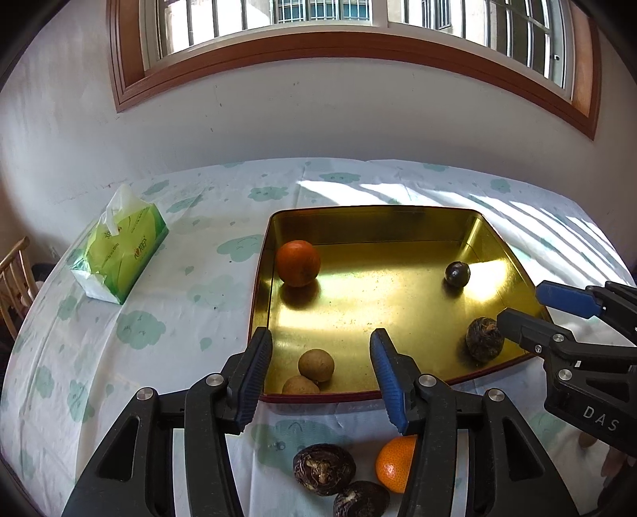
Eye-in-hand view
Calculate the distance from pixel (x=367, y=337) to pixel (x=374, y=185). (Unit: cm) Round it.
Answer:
Straight line: 26 cm.
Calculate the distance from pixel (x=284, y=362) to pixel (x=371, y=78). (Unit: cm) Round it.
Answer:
Straight line: 58 cm.
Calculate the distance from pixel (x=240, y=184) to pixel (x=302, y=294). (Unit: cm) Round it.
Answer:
Straight line: 27 cm.
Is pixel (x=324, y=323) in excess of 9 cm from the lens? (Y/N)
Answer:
Y
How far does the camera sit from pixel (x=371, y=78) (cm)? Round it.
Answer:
42 cm.
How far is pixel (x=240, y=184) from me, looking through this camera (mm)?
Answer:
About 392 mm from the camera.
